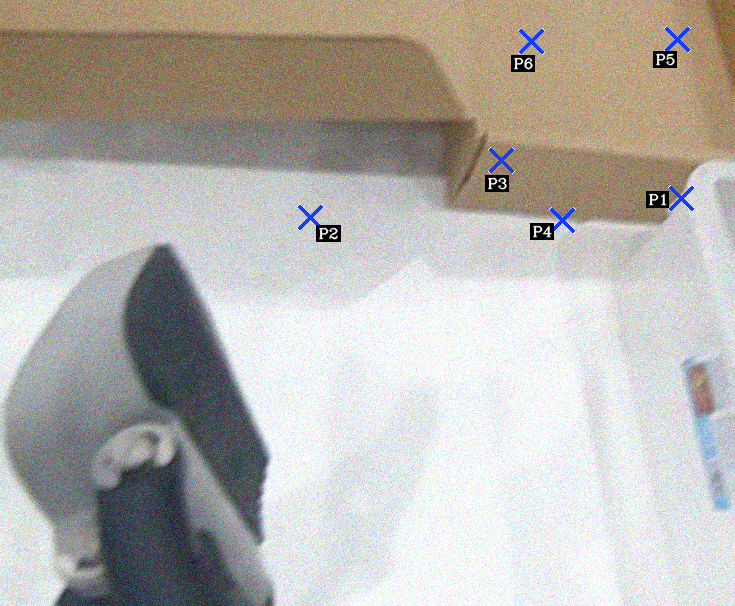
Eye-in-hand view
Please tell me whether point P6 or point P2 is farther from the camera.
point P6

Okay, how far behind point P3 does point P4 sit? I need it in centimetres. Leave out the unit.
5.4

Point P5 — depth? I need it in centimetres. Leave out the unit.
39.4

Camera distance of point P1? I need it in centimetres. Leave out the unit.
24.8

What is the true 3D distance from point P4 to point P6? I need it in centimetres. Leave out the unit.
12.2

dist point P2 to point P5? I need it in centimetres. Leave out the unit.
28.0

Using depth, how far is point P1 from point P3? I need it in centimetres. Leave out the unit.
8.1

